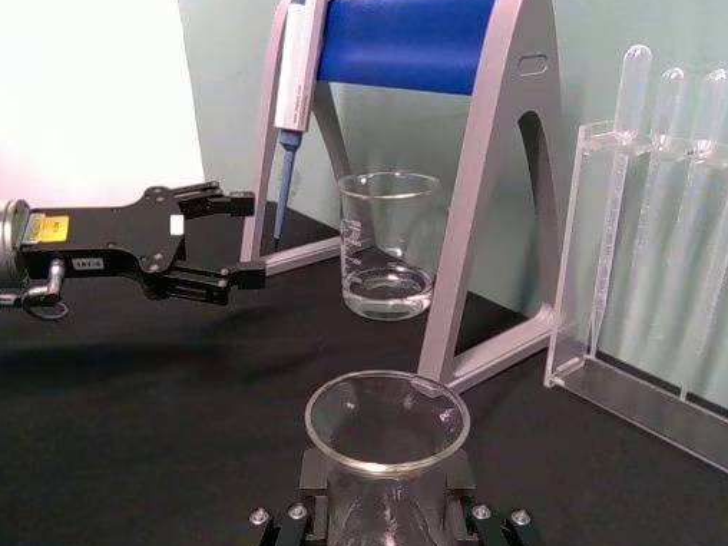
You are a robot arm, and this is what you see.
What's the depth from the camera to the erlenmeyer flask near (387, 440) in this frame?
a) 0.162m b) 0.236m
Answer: a
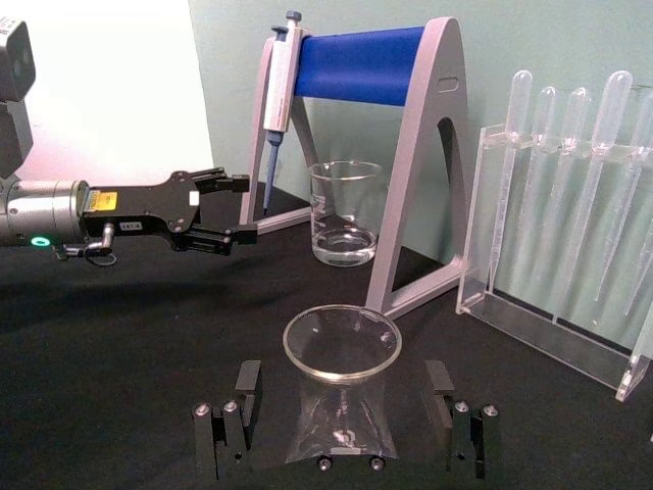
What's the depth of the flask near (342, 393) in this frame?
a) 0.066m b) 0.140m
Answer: b
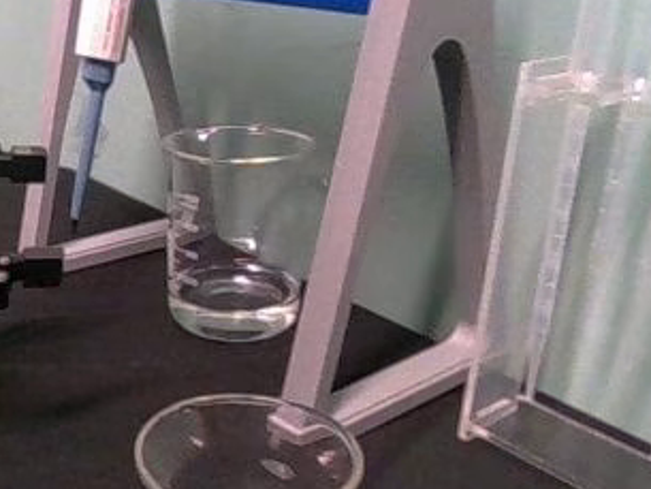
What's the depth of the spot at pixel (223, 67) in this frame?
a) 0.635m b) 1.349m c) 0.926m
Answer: a
